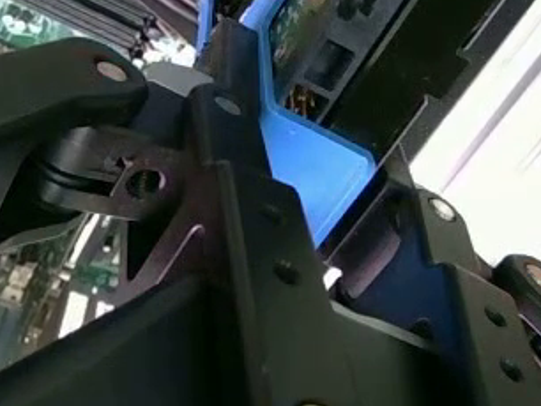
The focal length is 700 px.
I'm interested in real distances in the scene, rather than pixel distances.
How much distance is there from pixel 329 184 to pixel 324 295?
2.08 inches

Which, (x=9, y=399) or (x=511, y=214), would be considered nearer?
(x=9, y=399)

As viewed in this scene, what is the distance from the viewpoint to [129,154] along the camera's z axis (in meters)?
0.110

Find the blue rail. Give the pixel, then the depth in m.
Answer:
(306, 163), 0.131 m

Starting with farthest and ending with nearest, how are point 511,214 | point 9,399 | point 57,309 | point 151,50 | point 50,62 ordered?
1. point 511,214
2. point 57,309
3. point 151,50
4. point 50,62
5. point 9,399

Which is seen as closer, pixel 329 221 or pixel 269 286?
pixel 269 286

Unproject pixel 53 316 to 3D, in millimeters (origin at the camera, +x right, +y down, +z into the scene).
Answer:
(-140, 73, 456)

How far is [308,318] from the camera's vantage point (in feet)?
0.257

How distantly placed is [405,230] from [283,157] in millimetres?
26

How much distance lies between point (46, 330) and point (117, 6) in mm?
208

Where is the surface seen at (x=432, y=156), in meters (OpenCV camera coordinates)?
(0.108, -0.032, 0.473)

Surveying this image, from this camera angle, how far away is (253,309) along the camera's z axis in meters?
0.075

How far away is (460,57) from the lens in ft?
0.443

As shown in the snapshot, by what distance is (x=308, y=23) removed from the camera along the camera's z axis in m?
0.139

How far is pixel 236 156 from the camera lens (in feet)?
0.340

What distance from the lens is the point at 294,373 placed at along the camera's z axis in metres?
0.071

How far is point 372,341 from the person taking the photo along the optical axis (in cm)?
9.1

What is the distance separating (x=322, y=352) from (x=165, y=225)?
42mm
